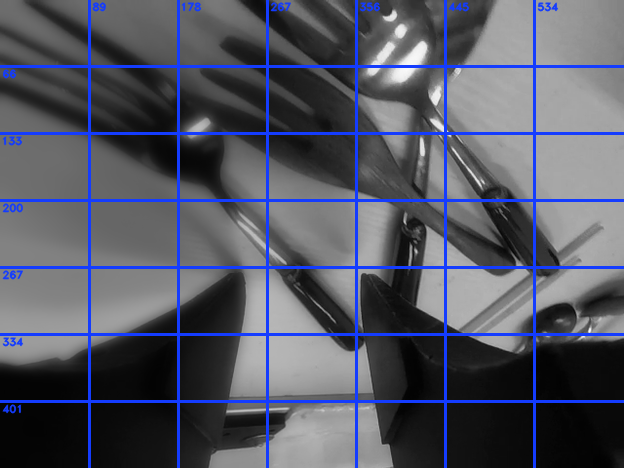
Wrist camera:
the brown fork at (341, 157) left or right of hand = Right.
